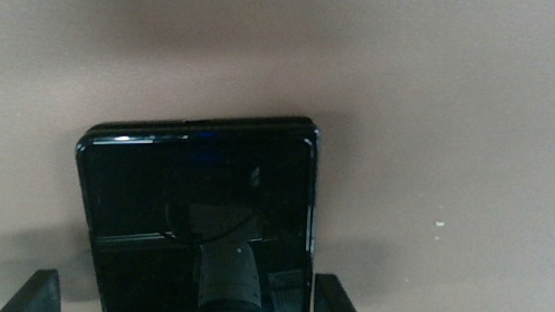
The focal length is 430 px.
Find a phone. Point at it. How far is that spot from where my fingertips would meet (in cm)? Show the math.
Where the fingertips would meet: at (191, 283), depth: about 16.4 cm
Phone: at (200, 205), depth: about 13.1 cm
Forward = object depth - fingertip depth = 13.1 - 16.4 = -3.3 cm
Right of the fingertips: about 0.5 cm
Down from the fingertips: about -3.6 cm
Total distance = sqrt(forward^2 + right^2 + down^2) = sqrt((-3.3)^2 + 0.5^2 + (-3.6)^2) = 4.9 cm
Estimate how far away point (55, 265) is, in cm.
15.0
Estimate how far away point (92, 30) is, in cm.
12.0
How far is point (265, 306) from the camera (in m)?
0.14
